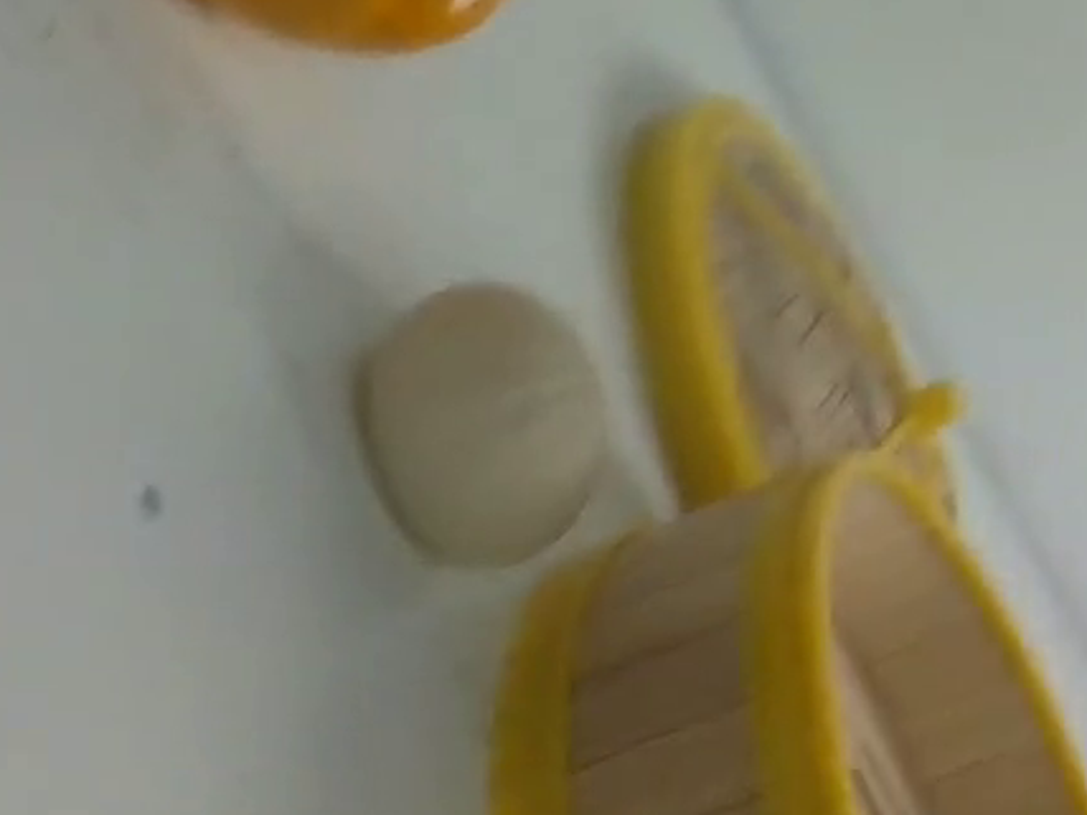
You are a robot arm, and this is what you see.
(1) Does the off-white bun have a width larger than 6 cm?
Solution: No
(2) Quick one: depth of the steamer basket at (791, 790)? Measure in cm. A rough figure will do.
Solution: 39 cm
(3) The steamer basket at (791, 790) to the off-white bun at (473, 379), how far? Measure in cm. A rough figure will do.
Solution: 9 cm
